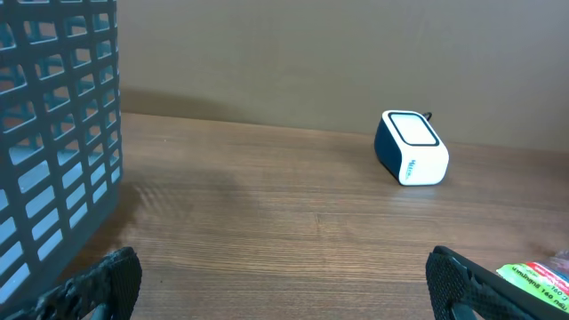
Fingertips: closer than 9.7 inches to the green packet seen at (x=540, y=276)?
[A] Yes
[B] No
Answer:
B
